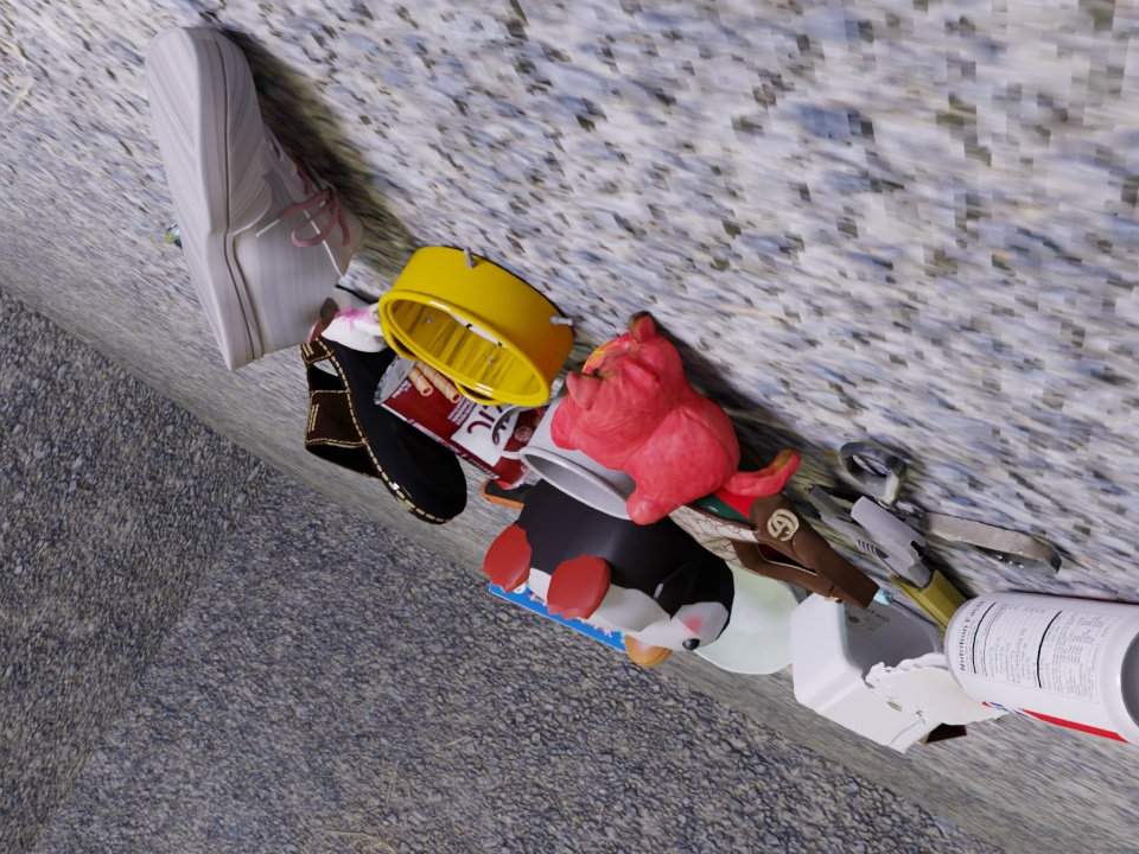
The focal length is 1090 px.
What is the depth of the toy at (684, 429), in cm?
57.0
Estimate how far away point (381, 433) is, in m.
0.83
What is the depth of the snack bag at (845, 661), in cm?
96.5
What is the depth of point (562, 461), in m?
0.66
